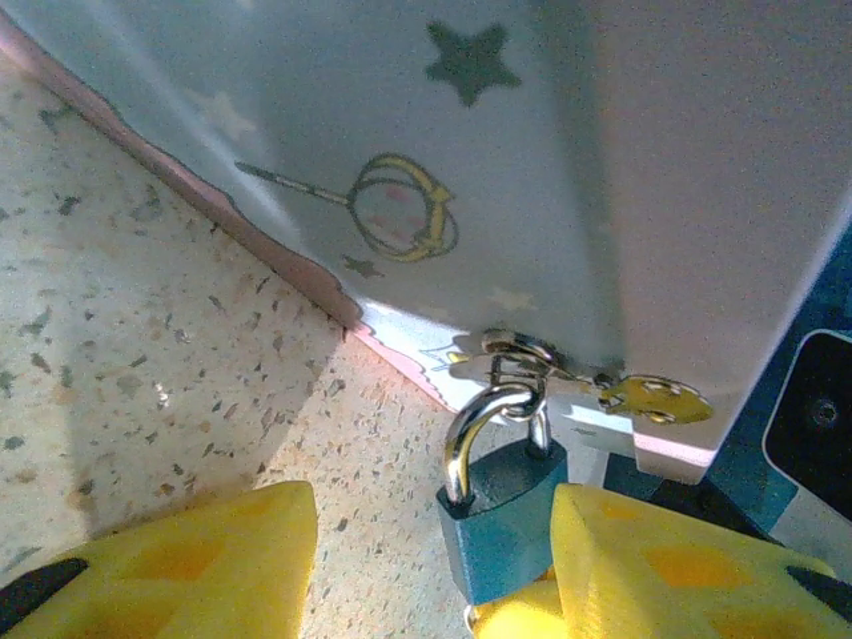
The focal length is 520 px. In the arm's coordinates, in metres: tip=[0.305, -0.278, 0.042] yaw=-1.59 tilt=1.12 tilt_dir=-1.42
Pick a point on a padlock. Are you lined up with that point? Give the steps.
Padlock: pixel (495, 499)
Where the gripper would land if lowered straight down: (432, 509)
Error right in the picture ≈ 0.002 m
Error up in the picture ≈ 0.005 m
Picture right, in the arm's axes = (cos(yaw), sin(yaw)) = (cos(-1.59), sin(-1.59)) = (-0.019, -1.000)
Picture up, in the arm's axes = (-sin(yaw), cos(yaw)) = (1.000, -0.019)
Move = error right × picture right + error up × picture up = 0.002 × (-0.019, -1.000) + 0.005 × (1.000, -0.019) = (0.005, -0.002) m
Goal = tip + move = (0.305, -0.278) + (0.005, -0.002) = (0.310, -0.280) m
Length of the move = √(0.005² + (-0.002)²) = 0.005 m
Lined up (within 0.02 m)? 0.005 < 0.02, so yes
